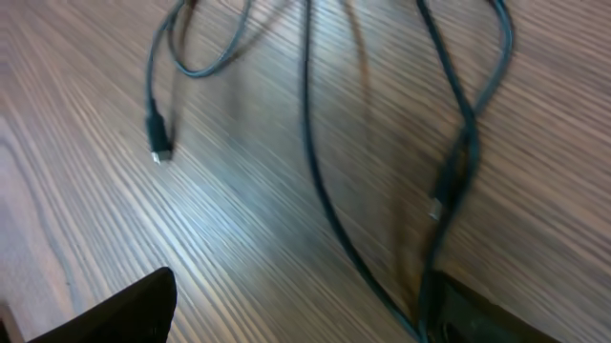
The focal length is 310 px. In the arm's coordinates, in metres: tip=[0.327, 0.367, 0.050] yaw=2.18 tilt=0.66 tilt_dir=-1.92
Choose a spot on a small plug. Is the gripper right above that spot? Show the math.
Small plug: pixel (159, 148)
Spot straight below the gripper: (352, 254)
Offset right in the image ~ -0.128 m
Offset up in the image ~ 0.060 m
Image right, in the arm's axes = (cos(yaw), sin(yaw)) = (cos(2.18), sin(2.18)) = (-0.572, 0.820)
Image up, in the arm's axes = (-sin(yaw), cos(yaw)) = (-0.820, -0.572)
Move = offset right * image right + offset up * image up = -0.128 * (-0.572, 0.820) + 0.060 * (-0.820, -0.572) = (0.024, -0.139) m
Goal = tip + move = (0.327, 0.367) + (0.024, -0.139) = (0.351, 0.228) m
Distance to move = sqrt(0.024**2 + (-0.139)**2) = 0.141 m
Lined up (within 0.02 m)? 0.141 >= 0.02, so no
